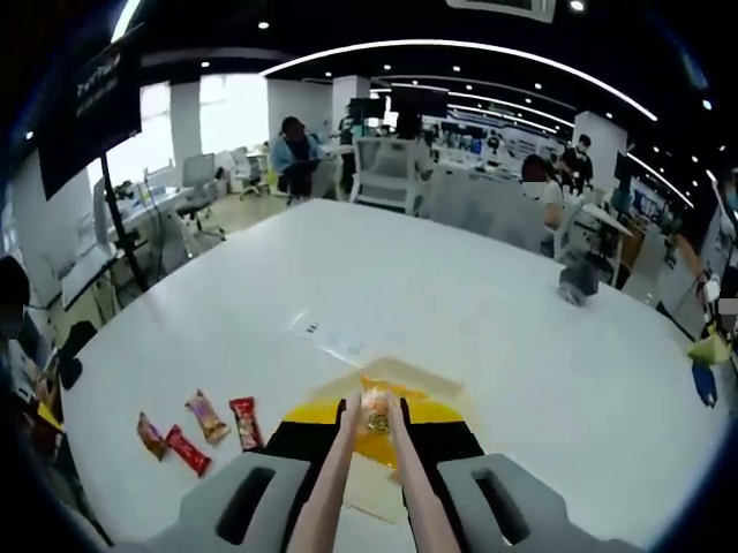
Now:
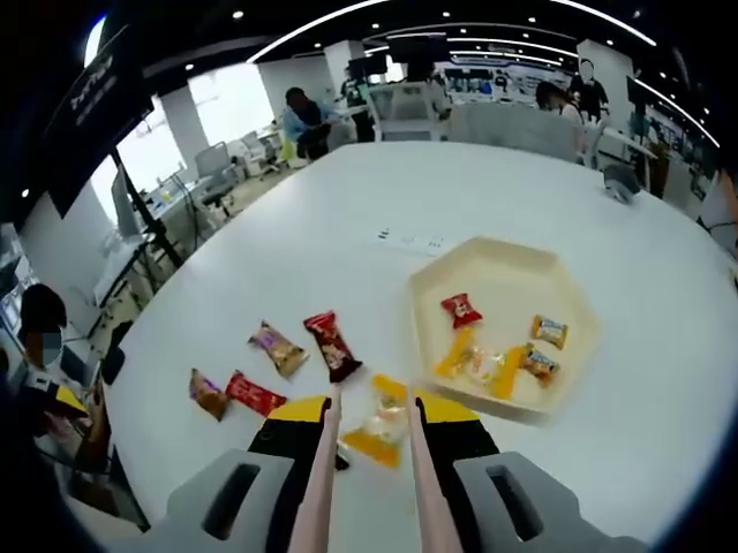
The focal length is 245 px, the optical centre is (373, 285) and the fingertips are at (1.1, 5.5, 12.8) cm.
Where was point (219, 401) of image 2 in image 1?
[160, 446]
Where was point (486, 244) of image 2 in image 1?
[395, 366]
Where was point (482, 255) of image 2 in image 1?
[390, 375]
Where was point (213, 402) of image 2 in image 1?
[156, 446]
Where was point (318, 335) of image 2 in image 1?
[238, 419]
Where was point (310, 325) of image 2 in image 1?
[234, 406]
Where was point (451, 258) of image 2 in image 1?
[358, 377]
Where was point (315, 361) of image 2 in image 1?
[234, 438]
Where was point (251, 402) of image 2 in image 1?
[185, 456]
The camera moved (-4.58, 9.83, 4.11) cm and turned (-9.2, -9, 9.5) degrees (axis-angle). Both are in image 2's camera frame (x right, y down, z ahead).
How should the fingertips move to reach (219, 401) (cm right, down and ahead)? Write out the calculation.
Match in image 1: (160, 446)
Lens distortion: too large to triangulate
Estimated depth ≈ 20.7 cm
Right of the camera ≈ -16.8 cm
Down from the camera ≈ 12.7 cm
From the fingertips = (right, down, depth) − fingertips = (-16.8, 12.7, 20.7) − (1.1, 5.5, 12.8) = (-17.9, 7.2, 7.9) cm
If I closed now, would that point be between the fingertips? no
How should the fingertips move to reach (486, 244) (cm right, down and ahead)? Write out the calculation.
Match in image 1: (395, 366)
Lens distortion: too large to triangulate
Estimated depth ≈ 28.0 cm
Right of the camera ≈ 14.1 cm
Down from the camera ≈ -5.1 cm
From the fingertips = (right, down, depth) − fingertips = (14.1, -5.1, 28.0) − (1.1, 5.5, 12.8) = (13.0, -10.6, 15.2) cm
If I closed now, would that point be between the fingertips? no
